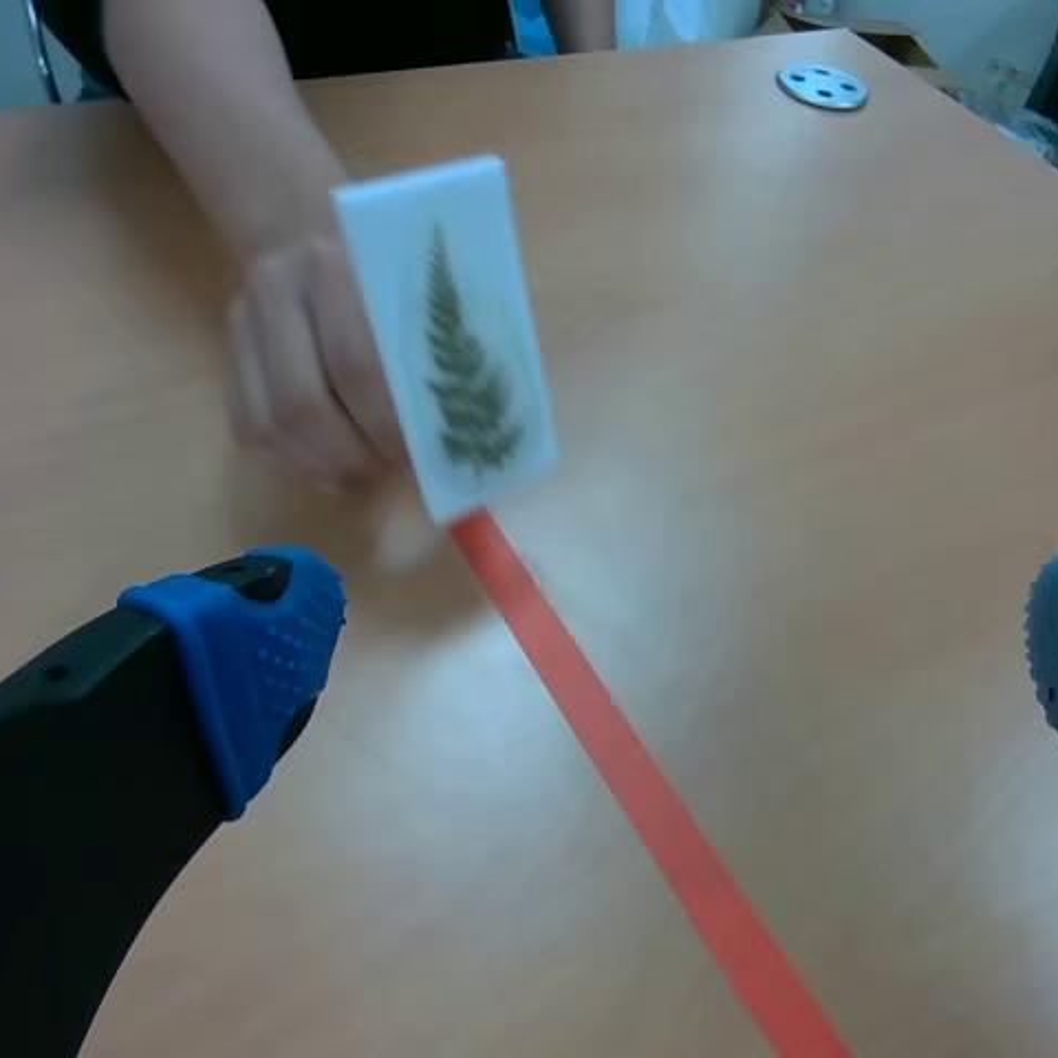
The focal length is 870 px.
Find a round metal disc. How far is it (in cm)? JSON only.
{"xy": [821, 84], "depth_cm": 64.2}
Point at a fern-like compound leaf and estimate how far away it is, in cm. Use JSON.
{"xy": [444, 338], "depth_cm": 27.2}
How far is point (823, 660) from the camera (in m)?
0.342
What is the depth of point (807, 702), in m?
0.329
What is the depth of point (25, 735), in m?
0.068
